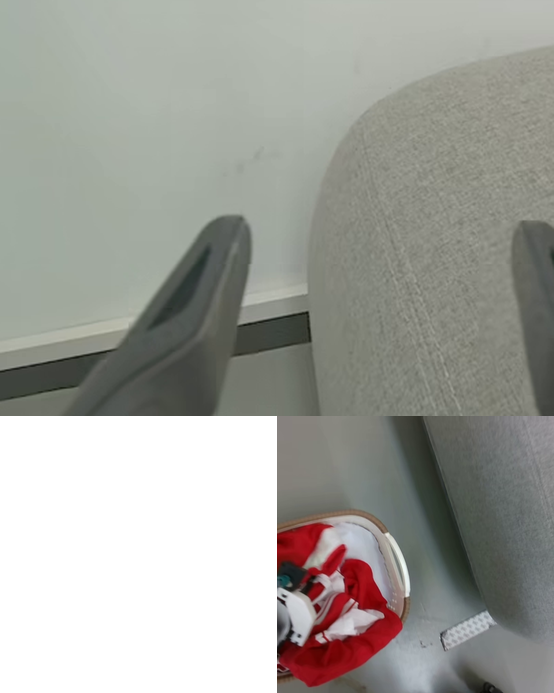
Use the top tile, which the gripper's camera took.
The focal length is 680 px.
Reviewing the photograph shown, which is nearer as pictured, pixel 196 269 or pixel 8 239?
pixel 196 269

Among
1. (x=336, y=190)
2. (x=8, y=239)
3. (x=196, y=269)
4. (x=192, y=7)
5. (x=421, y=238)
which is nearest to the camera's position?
(x=196, y=269)

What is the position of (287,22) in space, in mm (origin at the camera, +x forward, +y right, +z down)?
(495, 7, -137)

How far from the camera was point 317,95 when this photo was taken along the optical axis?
0.529m

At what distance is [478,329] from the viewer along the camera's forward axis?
225 mm

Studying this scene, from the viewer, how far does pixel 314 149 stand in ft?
1.828

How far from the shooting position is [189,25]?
1.619 ft

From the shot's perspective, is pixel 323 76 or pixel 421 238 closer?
pixel 421 238

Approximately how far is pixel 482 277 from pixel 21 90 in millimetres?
394

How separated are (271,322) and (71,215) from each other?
207 millimetres

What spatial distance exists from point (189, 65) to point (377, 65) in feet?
0.466

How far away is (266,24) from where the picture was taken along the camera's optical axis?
49.5cm

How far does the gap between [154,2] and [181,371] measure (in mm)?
437

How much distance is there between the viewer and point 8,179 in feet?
1.823

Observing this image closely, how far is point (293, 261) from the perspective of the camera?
0.620 metres

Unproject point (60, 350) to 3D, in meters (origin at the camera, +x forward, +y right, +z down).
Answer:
(0.646, -0.195, 0.129)

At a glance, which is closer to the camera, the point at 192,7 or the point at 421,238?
the point at 421,238

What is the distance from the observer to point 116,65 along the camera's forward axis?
0.508 meters

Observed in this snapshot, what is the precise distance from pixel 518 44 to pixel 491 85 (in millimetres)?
200

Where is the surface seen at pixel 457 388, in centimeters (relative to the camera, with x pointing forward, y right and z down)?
(21.5, 5.9, 6.0)

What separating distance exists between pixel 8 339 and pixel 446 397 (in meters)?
0.528

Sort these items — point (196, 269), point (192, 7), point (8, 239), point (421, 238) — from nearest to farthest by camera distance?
point (196, 269), point (421, 238), point (192, 7), point (8, 239)

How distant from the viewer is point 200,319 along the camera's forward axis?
0.289ft
